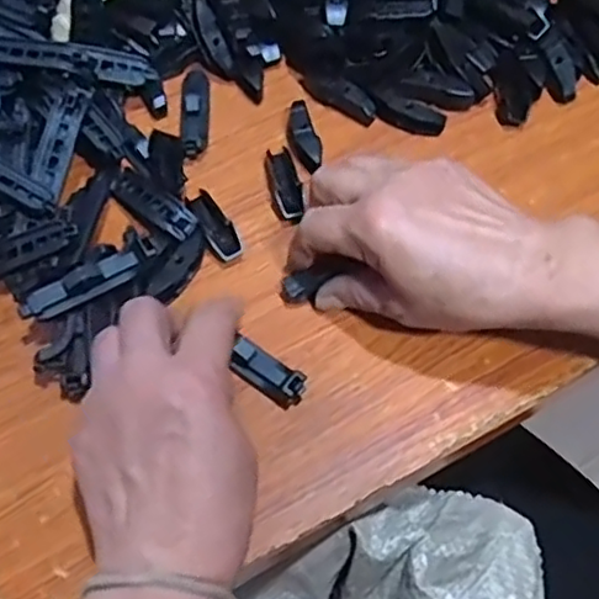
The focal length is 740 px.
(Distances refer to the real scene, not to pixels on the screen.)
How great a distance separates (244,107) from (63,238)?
15.4cm

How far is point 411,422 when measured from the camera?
38.3cm

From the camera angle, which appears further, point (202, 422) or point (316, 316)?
point (316, 316)

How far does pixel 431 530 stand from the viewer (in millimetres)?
420

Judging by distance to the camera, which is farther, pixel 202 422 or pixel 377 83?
pixel 377 83

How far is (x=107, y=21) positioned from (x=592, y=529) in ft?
1.470

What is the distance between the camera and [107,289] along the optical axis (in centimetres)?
39.3

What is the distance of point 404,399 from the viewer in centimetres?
38.8

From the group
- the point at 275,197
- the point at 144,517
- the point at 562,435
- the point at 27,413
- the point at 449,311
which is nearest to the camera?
the point at 144,517

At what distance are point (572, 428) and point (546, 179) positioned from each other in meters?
0.664

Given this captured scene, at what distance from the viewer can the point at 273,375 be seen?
386 millimetres

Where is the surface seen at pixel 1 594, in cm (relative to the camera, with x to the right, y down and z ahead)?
(-13.9, 13.8, 34.9)

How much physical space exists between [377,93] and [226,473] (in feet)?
0.872

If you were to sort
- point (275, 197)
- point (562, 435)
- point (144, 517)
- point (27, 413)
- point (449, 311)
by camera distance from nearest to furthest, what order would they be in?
1. point (144, 517)
2. point (449, 311)
3. point (27, 413)
4. point (275, 197)
5. point (562, 435)

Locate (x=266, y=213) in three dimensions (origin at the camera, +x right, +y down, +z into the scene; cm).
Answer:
(-2.0, -5.1, 44.1)

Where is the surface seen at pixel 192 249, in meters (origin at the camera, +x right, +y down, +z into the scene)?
(-0.060, -0.028, 0.416)

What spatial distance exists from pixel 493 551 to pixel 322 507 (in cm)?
10.0

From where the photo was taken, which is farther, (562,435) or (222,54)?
(562,435)

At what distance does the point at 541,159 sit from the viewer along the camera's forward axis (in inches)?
17.68

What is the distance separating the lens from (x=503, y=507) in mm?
428

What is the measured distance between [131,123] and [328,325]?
18.7 cm

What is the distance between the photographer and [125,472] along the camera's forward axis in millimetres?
304

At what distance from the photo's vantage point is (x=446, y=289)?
33.5 cm
